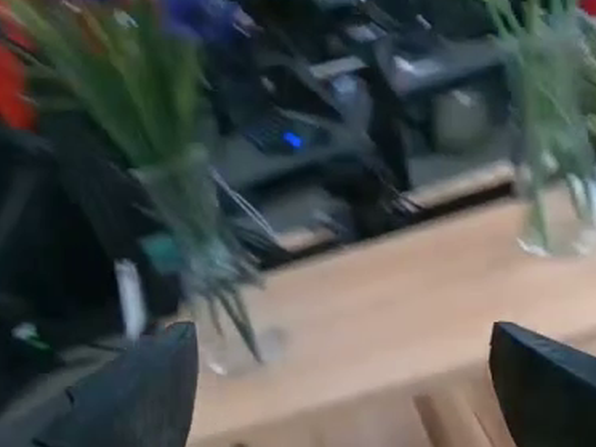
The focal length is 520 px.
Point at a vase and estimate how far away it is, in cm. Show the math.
Position in the image: (558, 188)
Edges: (545, 22), (565, 255)
Span in pixels = √((565 - 545)² + (255 - 22)²) = 234 px
True span ≈ 15.1 cm
Depth = focal length × true span / span in pixels = 520 × 15.1 / 234 = 33.6 cm
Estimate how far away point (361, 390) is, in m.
0.290
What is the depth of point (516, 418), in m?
0.095
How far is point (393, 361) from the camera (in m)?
0.305
